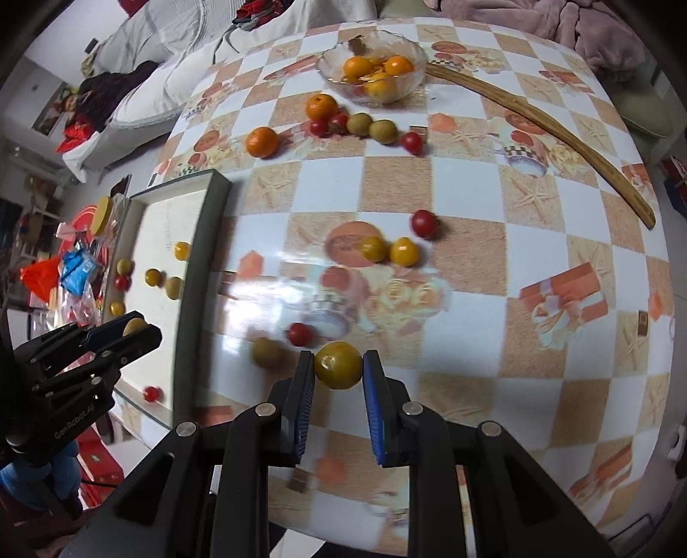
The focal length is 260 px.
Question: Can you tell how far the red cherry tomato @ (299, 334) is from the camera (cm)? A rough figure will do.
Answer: 21 centimeters.

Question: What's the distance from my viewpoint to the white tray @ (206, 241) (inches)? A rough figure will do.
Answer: 10 inches.

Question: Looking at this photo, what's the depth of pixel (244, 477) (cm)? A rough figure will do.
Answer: 5 centimeters.

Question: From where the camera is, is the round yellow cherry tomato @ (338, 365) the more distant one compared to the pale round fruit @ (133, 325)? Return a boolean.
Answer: False

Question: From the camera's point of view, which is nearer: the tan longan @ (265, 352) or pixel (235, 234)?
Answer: The tan longan @ (265, 352).

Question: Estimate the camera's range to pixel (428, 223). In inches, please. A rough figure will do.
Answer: 7 inches.

